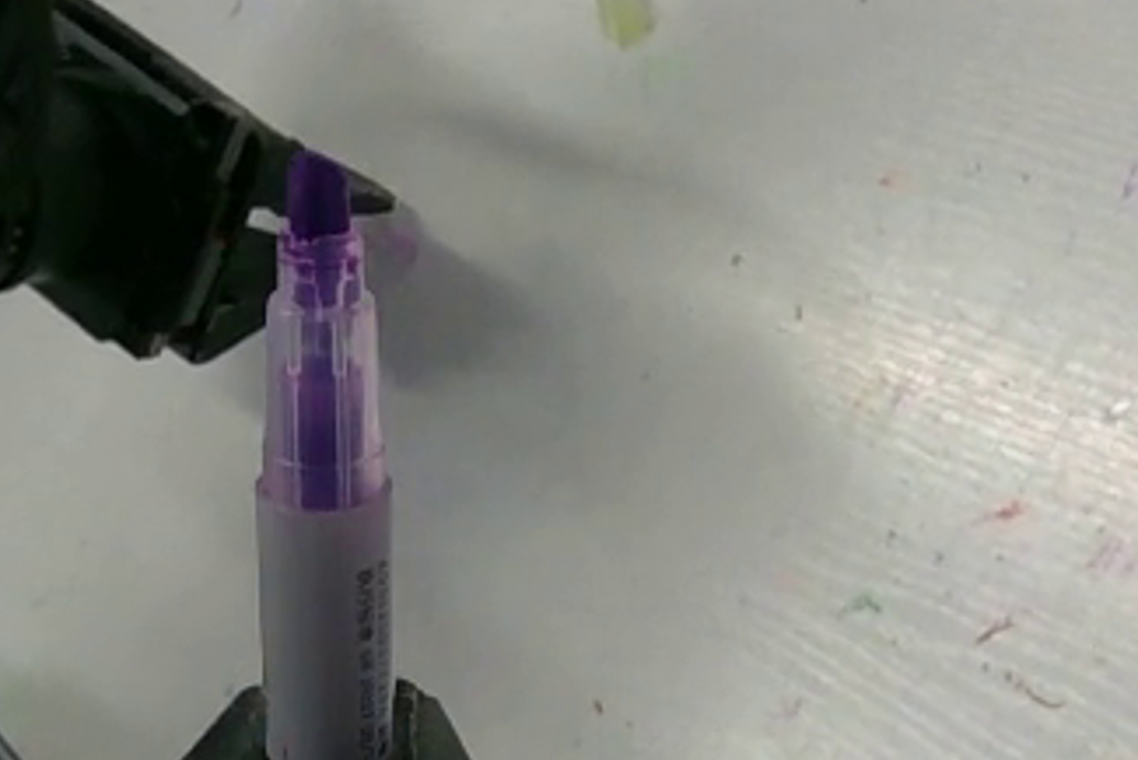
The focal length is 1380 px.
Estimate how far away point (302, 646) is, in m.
0.11
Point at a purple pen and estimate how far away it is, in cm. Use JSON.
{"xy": [327, 495], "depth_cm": 10.7}
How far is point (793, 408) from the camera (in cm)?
35.5
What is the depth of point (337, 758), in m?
0.12
